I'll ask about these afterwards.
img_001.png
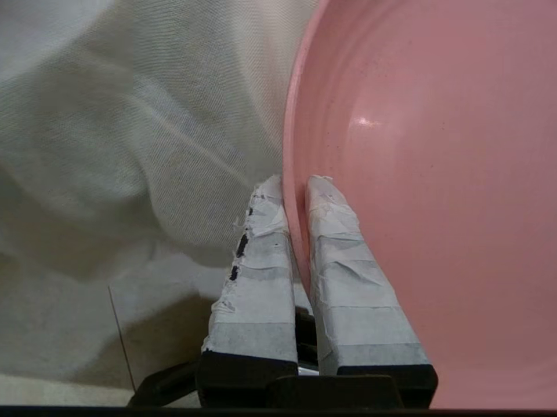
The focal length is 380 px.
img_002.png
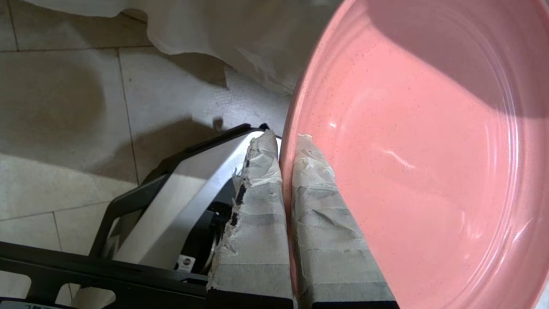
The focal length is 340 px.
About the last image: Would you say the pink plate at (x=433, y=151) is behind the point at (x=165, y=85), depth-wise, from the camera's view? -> Nope
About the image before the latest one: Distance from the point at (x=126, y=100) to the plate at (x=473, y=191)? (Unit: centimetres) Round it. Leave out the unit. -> 15
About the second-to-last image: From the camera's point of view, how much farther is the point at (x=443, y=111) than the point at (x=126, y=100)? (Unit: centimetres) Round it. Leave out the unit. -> 2
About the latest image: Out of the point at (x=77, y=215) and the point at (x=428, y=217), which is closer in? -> point at (x=428, y=217)
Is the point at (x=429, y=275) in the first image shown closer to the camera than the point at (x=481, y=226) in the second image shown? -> Yep
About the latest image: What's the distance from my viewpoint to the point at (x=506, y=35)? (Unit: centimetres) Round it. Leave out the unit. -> 18
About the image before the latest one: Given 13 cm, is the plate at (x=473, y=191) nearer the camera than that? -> Nope
